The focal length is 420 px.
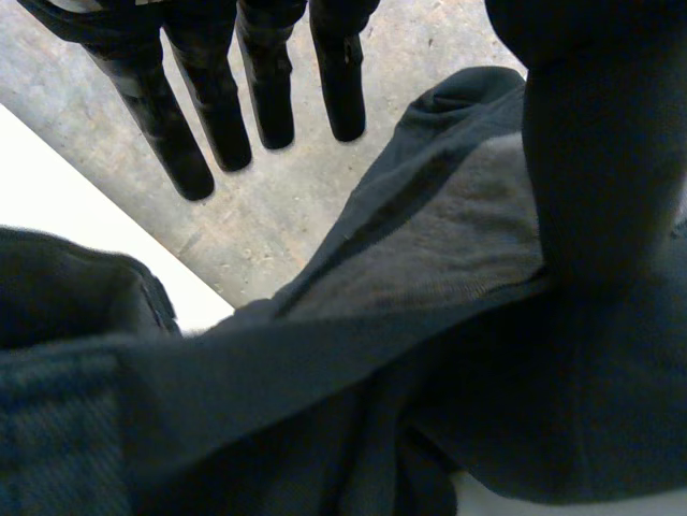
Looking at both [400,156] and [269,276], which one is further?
[269,276]

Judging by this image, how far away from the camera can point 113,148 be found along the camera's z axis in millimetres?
432

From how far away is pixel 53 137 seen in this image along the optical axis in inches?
16.69

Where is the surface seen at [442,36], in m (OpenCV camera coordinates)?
(0.105, -0.242, 0.449)

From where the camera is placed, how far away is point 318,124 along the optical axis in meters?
0.451

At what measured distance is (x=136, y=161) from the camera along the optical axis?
1.434ft

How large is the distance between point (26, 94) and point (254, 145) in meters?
0.227

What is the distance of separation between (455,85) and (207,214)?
279mm

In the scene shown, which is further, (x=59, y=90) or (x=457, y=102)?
(x=59, y=90)

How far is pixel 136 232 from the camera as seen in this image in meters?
0.428

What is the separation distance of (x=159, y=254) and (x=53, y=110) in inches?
6.98

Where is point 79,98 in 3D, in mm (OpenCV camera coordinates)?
(-267, -165, 421)

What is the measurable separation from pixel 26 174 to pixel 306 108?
0.272 meters

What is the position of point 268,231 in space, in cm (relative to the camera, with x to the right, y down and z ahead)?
(-8.3, -3.3, 46.5)

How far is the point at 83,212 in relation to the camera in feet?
1.312

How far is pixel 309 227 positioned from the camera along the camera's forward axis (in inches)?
18.47

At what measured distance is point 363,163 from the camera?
1.521 feet

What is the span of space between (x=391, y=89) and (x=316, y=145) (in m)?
0.101

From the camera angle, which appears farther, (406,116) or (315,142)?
(315,142)

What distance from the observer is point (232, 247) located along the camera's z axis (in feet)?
1.521

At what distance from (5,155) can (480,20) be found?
0.487 meters
